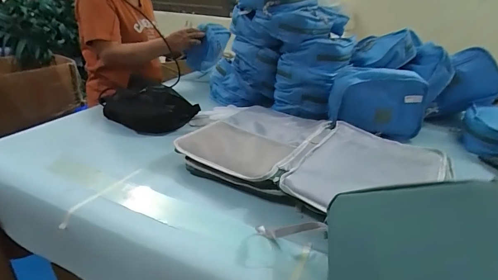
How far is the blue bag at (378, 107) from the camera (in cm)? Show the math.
Opposite edges: (328, 103), (426, 103)
True size ~ 23.1 cm
Apparent size = 426 - 328 = 98 px
Focal length ~ 320 px
Distance from the camera = focal length * true size / apparent size = 320 * 23.1 / 98 = 75.4 cm
